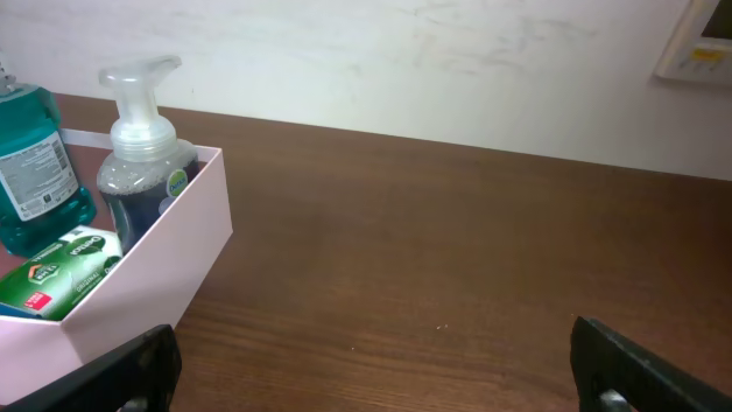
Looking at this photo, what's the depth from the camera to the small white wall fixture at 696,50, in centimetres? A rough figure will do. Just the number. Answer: 50
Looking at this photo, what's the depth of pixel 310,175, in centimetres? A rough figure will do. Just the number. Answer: 48
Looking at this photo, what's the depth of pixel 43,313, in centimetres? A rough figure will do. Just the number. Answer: 25
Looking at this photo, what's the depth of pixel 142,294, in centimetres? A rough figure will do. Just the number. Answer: 23
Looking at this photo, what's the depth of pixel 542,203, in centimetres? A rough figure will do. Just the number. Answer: 48
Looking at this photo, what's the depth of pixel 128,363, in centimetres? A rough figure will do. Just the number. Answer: 7
